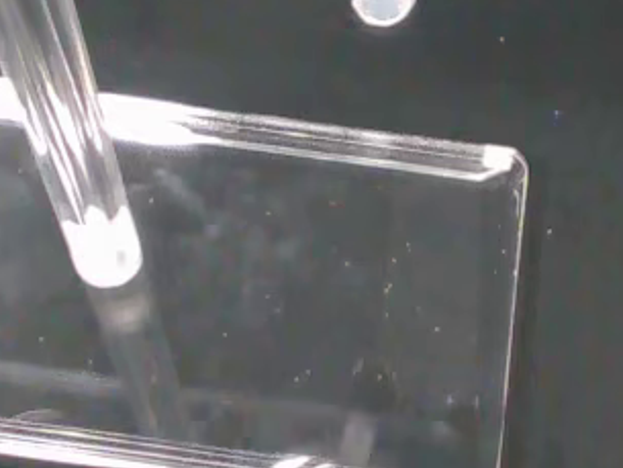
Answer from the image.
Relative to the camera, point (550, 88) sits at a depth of 34 centimeters.
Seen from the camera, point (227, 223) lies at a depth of 32 centimeters.
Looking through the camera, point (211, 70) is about 34 centimeters away.
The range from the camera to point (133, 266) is 31 centimeters.
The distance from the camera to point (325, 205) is 32 centimeters.
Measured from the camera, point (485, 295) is 30 centimeters away.
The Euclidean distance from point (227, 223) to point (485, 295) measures 7 centimeters.
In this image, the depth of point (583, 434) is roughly 29 centimeters.
